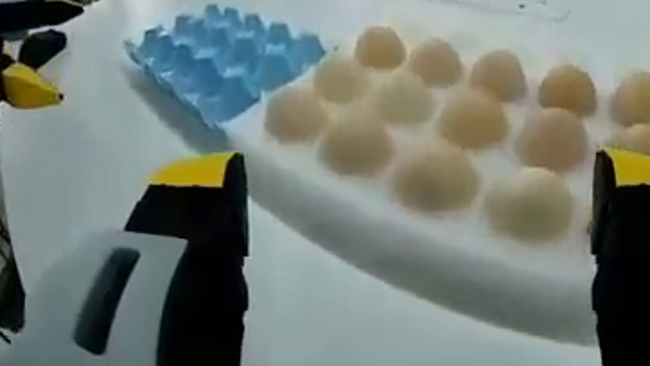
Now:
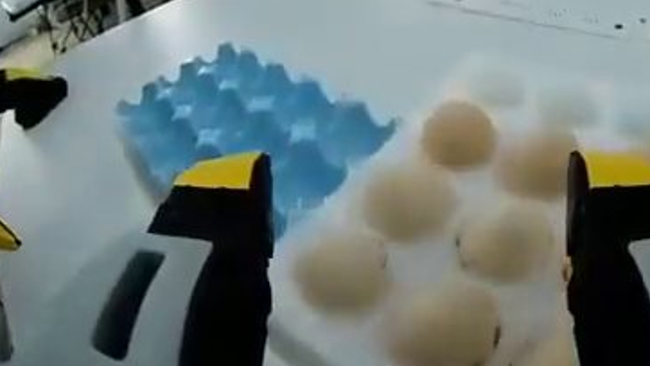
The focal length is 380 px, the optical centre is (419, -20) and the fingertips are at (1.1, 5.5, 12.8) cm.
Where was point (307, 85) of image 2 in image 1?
[278, 27]
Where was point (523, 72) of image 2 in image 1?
[441, 29]
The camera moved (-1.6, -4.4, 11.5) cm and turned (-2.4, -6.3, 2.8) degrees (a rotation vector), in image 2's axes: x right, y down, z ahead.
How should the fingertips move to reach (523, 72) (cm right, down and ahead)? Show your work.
Same point in image 1: (441, 29)
Lens distortion: too large to triangulate
Estimated depth: about 27.1 cm
Right of the camera: about 7.8 cm
Down from the camera: about 6.9 cm
From the fingertips = (right, down, depth) - fingertips = (7.8, 6.9, 27.1) - (1.1, 5.5, 12.8) = (6.7, 1.4, 14.3) cm
Between the fingers? no
